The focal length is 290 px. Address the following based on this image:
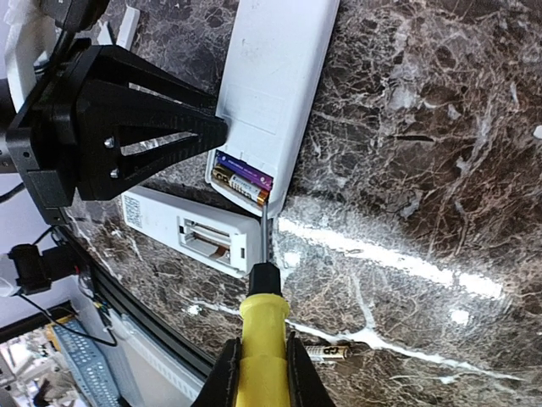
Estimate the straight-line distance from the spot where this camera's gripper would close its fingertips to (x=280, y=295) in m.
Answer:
0.022

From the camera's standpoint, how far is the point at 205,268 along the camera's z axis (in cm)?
22.8

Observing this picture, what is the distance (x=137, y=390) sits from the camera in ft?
1.591

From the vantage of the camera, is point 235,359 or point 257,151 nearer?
point 235,359

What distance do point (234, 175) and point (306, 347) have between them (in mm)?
123

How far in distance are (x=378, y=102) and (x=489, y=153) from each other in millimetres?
56

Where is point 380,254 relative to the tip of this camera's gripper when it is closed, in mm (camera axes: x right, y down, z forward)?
(60, -26, 46)

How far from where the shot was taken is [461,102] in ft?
0.327

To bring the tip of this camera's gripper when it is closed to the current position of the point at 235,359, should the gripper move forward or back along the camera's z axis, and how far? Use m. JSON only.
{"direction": "back", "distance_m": 0.017}

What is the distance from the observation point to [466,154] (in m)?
0.104

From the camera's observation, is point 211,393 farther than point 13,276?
No

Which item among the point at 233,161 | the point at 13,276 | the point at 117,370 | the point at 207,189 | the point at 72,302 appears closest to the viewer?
the point at 233,161

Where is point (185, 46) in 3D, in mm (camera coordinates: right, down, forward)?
(-58, -117, 188)

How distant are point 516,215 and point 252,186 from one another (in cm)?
13.5

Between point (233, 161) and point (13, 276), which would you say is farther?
point (13, 276)

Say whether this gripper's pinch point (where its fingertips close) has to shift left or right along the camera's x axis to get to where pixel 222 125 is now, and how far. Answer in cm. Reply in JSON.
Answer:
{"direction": "left", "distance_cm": 2.2}

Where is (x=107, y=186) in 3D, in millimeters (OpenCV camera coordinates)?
(-84, -10, 141)

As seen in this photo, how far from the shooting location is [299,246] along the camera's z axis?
0.169 metres

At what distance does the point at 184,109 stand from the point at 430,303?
0.160 metres

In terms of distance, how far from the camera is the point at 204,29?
0.569ft

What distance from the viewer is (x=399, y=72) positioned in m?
0.113

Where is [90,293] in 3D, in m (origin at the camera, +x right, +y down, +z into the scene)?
(-0.324, 0.168, 0.460)

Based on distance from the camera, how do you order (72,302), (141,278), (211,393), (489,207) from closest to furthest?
(211,393)
(489,207)
(141,278)
(72,302)

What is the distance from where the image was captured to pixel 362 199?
0.139m

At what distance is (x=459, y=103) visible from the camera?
10.0 centimetres

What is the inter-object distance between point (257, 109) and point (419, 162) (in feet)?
0.273

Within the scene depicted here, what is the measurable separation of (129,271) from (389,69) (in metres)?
0.342
